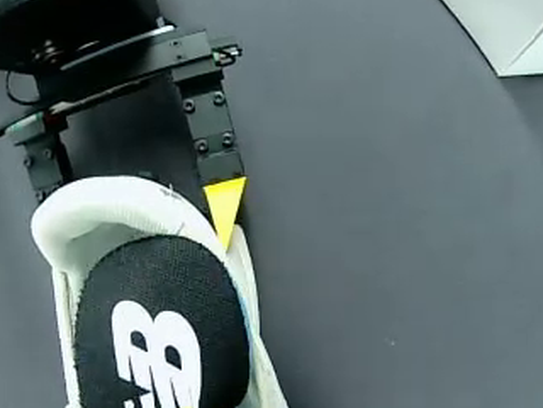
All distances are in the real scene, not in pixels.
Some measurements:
- line length point (14,313) to point (228,379): 190 mm
- d_depth(point (455,143), point (228,379)): 133 mm
- 3D dist the insole located at (153,347) to point (508,332): 232 mm
- which nearer point (469,158) or the insole located at (153,347): the insole located at (153,347)
- more distant: point (14,313) or point (206,262): point (14,313)
